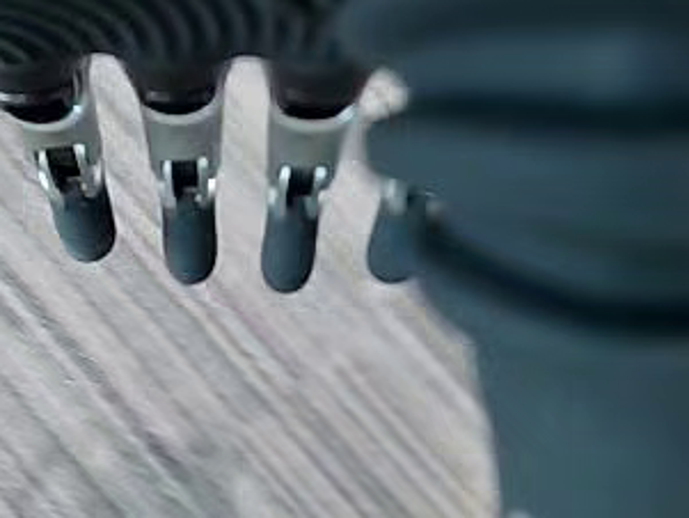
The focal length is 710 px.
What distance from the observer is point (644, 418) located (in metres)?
0.06

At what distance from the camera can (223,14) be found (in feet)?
0.27

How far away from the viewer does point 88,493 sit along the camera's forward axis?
1.373 feet

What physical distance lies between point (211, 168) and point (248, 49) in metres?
0.09

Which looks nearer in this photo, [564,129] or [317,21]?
[564,129]

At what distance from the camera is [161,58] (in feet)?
0.31

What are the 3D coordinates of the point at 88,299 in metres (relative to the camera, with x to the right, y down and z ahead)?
(-0.168, 0.026, 0.458)

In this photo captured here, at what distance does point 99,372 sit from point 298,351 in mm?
130

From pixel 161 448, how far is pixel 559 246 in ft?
1.38

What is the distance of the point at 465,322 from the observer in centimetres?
6.4

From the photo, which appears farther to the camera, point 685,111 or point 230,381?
point 230,381

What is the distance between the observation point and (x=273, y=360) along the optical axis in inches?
18.40

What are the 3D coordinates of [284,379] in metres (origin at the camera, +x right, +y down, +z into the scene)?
(-0.040, 0.079, 0.465)

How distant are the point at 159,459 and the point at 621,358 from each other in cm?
42.1

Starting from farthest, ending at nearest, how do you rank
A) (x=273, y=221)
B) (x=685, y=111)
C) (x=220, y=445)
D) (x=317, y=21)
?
(x=220, y=445) → (x=273, y=221) → (x=317, y=21) → (x=685, y=111)

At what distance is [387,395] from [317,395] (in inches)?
1.90

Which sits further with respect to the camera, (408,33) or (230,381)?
(230,381)

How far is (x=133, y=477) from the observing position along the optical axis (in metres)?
0.43

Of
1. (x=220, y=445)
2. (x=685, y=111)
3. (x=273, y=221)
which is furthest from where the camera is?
(x=220, y=445)

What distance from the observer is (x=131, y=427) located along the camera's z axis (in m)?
0.44

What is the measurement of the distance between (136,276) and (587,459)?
1.430 ft

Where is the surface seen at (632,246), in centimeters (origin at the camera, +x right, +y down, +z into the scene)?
(1.9, -0.1, 5.1)

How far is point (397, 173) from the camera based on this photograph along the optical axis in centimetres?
6.7
